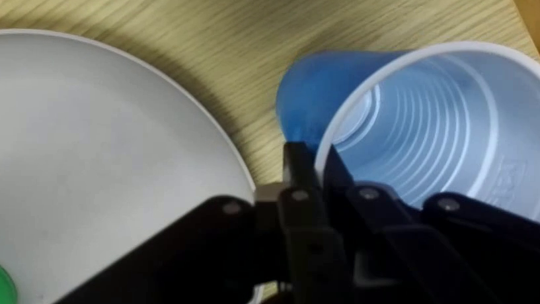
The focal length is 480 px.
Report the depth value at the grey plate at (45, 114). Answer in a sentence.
That's 0.27 meters.

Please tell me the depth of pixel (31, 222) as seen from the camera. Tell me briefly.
0.29 meters, roughly.

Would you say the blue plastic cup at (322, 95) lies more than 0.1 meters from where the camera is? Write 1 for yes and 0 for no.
1

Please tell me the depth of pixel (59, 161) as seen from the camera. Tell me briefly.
Close to 0.28 meters.

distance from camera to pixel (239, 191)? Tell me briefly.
About 0.28 meters from the camera.

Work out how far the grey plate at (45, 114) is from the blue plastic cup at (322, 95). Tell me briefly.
Roughly 0.17 meters.

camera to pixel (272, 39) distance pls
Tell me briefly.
About 0.26 meters from the camera.

